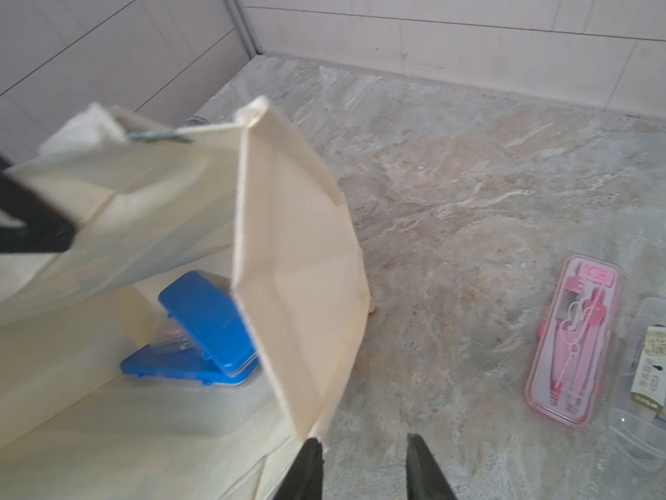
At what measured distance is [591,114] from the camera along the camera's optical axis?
421 millimetres

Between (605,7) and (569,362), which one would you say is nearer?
(569,362)

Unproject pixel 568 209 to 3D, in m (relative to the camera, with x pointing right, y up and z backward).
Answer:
(0.284, 0.045, -0.359)

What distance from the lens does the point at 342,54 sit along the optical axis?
664mm

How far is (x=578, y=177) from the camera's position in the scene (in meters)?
0.377

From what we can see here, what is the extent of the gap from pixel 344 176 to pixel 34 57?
1.780ft

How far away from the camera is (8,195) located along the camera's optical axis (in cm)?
13.6

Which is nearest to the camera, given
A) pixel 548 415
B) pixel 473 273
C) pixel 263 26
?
pixel 548 415

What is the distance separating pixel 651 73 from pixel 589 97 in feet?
0.222

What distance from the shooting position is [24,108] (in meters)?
0.582

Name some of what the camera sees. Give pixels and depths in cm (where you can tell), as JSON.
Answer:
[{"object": "pink case", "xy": [576, 342], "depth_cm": 28.2}, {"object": "blue case", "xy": [210, 322], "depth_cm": 31.8}, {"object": "canvas bag", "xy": [303, 264]}]

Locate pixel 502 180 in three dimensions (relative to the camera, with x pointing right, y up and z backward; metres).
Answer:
(0.226, 0.085, -0.406)

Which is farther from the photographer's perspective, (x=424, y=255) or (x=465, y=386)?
(x=424, y=255)

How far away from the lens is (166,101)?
733 mm

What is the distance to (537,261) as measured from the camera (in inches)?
13.25

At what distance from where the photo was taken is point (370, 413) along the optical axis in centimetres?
30.8

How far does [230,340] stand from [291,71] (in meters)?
0.594

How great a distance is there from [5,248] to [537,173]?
485mm
